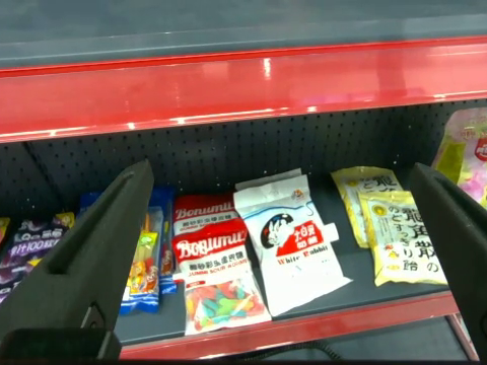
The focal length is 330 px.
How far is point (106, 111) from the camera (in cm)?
18.9
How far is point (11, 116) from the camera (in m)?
0.18
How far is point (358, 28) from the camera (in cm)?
19.8
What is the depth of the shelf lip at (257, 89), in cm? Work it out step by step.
True span ≈ 3.8 cm
Opposite edges: (255, 51), (260, 117)
Span in pixels = √((260 − 255)² + (117 − 51)²) = 66 px
Depth = focal length × true span ÷ span in pixels = 330 × 3.8 ÷ 66 = 19.0 cm
